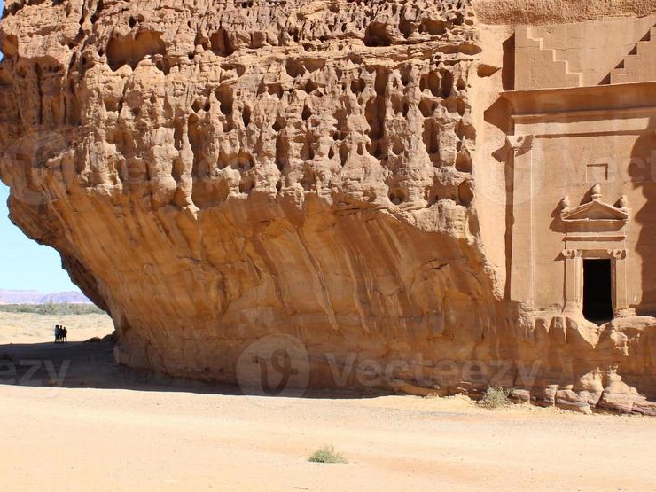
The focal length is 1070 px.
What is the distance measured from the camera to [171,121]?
24134 mm

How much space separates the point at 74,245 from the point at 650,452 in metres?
16.0

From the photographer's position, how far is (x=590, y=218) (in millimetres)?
20984

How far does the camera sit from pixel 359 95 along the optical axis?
73.8 feet

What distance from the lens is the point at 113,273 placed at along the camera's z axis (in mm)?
26999

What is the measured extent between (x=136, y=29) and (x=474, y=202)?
30.4 feet

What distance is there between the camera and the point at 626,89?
20.8 m

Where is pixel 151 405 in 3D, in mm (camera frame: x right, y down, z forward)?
(-3747, 3371, 22955)

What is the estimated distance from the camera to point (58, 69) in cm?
2632

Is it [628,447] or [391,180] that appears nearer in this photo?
[628,447]

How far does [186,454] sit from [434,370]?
7123 millimetres

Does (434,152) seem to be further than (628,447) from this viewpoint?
Yes

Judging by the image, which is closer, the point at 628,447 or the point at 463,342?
the point at 628,447

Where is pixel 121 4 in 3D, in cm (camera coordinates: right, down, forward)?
(-493, -576, 2544)

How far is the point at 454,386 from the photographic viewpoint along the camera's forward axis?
863 inches

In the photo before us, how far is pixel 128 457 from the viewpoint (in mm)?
16183

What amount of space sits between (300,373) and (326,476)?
931 cm

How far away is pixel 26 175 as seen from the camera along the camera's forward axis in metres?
27.8

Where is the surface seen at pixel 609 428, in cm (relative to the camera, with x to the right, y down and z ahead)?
(492, 318, 1891)

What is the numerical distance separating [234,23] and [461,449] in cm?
1175

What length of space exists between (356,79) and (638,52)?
5.75m
